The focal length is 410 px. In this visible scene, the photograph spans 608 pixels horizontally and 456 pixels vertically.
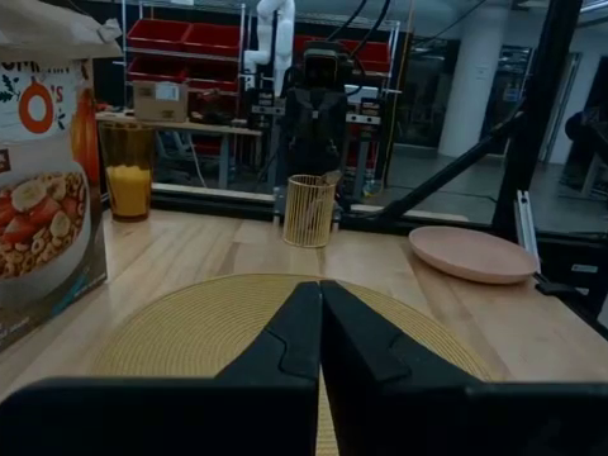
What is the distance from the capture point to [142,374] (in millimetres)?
341

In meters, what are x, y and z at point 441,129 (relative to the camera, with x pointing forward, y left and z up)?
(5.779, -1.902, 1.363)

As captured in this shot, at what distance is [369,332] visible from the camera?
75 mm

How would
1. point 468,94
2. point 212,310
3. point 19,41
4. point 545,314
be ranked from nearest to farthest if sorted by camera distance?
point 19,41
point 212,310
point 545,314
point 468,94

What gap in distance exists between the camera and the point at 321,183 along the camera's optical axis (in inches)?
27.14

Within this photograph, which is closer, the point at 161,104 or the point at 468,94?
the point at 161,104

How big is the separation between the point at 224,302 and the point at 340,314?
15.99 inches

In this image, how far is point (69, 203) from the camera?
38.4cm

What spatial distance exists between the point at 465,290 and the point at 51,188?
0.518m

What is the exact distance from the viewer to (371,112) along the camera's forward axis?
22.06 inches

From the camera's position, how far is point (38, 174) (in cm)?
33.8

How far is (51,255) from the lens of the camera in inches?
14.73

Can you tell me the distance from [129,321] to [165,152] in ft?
11.991

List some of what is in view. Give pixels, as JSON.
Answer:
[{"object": "wire holder", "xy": [310, 210]}]

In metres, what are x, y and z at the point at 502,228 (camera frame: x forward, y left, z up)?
(0.773, -0.367, -0.001)

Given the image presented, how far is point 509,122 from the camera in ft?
2.344

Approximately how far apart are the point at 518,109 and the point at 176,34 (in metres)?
2.317

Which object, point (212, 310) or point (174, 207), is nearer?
point (212, 310)
